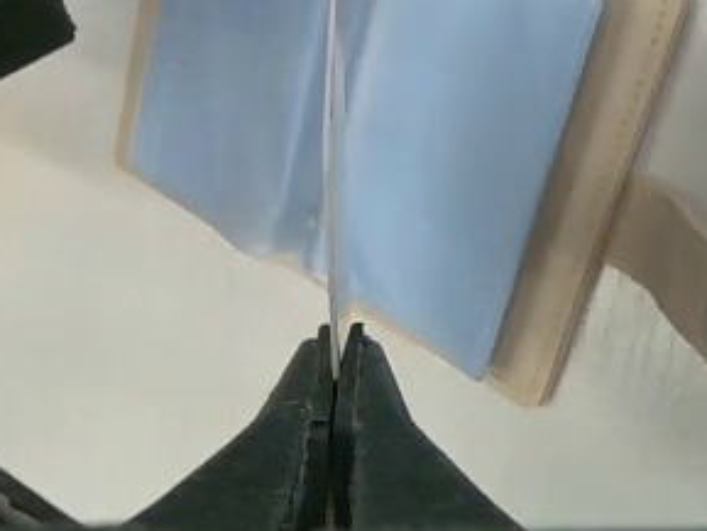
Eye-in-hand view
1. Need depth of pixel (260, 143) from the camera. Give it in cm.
27.0
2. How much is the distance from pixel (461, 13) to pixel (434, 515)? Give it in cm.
15.9
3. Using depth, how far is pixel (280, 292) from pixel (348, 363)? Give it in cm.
14.9
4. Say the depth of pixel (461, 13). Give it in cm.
21.9
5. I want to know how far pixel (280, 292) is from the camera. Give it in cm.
28.1
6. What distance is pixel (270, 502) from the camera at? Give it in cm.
8.7
